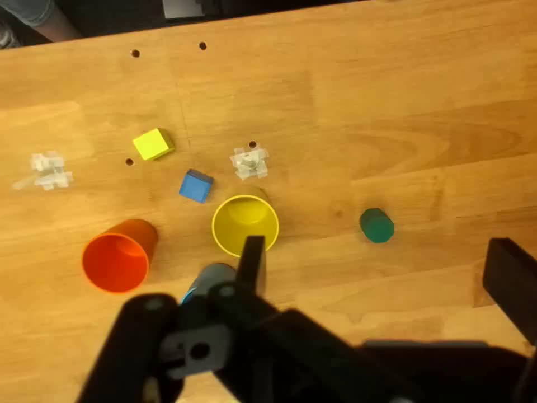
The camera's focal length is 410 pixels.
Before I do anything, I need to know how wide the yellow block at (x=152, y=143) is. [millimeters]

40 mm.

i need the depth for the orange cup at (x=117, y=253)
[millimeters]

548 mm.

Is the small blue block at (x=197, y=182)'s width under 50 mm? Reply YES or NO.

YES.

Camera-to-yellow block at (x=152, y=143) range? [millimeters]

496 mm.

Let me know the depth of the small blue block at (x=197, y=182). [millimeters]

514 mm.

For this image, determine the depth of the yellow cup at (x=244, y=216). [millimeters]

561 mm.

